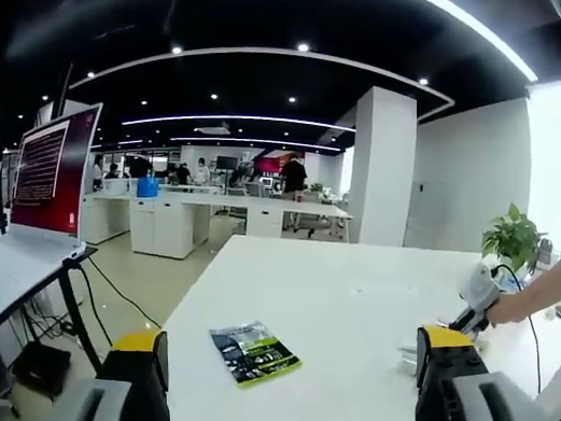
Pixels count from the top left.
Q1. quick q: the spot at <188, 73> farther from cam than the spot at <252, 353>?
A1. yes

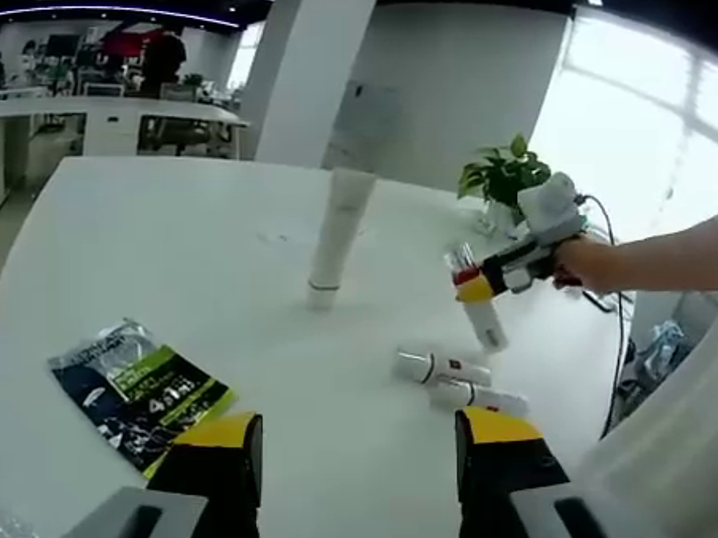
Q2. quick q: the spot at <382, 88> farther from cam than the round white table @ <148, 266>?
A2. yes

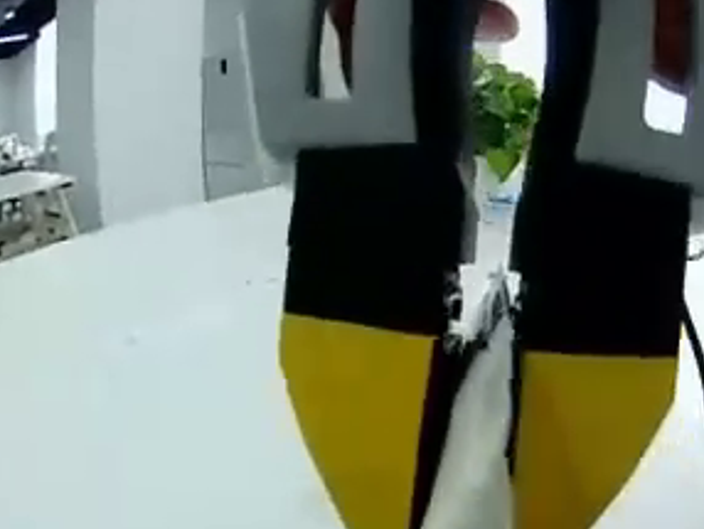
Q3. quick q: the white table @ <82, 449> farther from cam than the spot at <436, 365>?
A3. yes

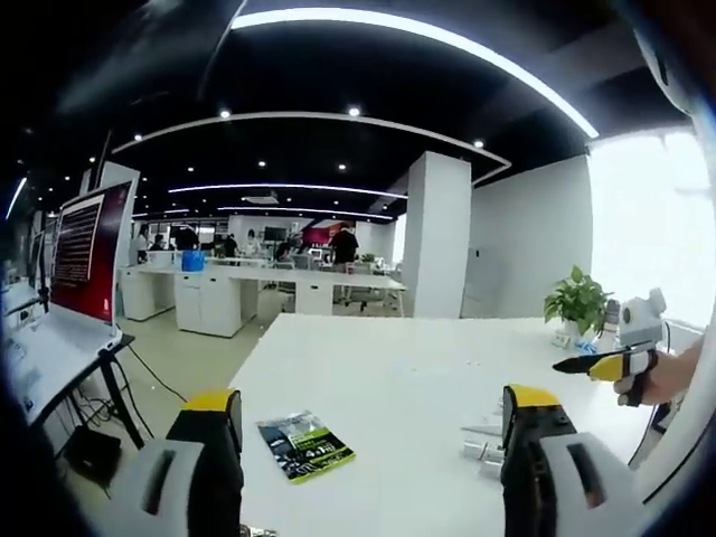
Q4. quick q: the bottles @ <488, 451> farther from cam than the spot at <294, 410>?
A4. no

